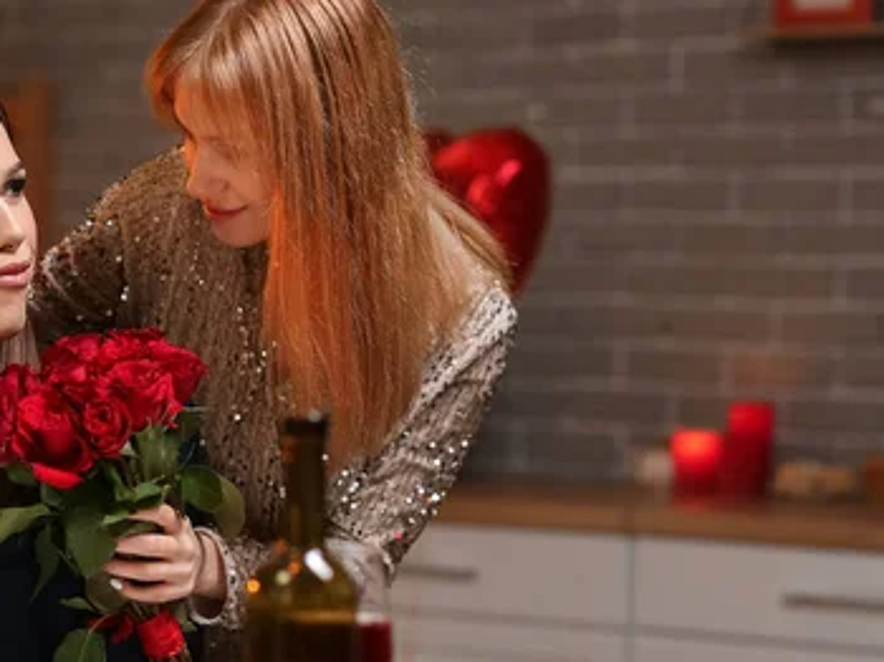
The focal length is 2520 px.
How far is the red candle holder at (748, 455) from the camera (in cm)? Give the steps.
Edge pixels: (750, 399), (746, 500)
Physical size ~ 16.9 cm
Size in the image = sqrt((750 - 746)**2 + (500 - 399)**2) = 101 px
Distance from the camera = focal length * physical size / size in the image = 2520 * 16.9 / 101 = 421.7 cm
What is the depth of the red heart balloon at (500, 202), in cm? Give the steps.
Edge pixels: (428, 138), (527, 279)
Physical size ~ 27.5 cm
Size in the image = sqrt((527 - 428)**2 + (279 - 138)**2) = 172 px
Distance from the camera = focal length * physical size / size in the image = 2520 * 27.5 / 172 = 402.9 cm
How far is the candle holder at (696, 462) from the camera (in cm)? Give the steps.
Edge pixels: (695, 427), (695, 496)
Physical size ~ 11.6 cm
Size in the image = 496 - 427 = 69 px
Distance from the camera = focal length * physical size / size in the image = 2520 * 11.6 / 69 = 423.7 cm
